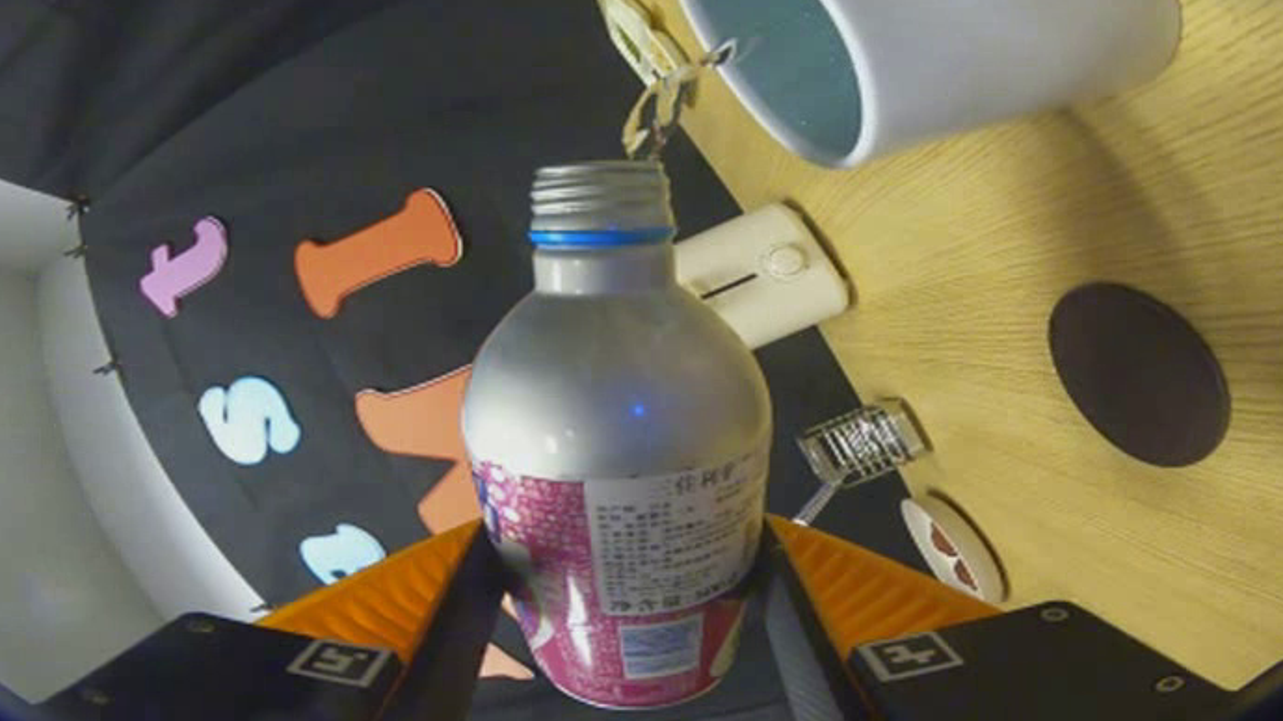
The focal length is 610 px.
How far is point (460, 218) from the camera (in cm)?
89.2
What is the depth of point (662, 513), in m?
0.104
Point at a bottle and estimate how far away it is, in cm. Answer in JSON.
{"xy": [620, 404], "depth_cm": 10.1}
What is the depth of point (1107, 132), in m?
0.130
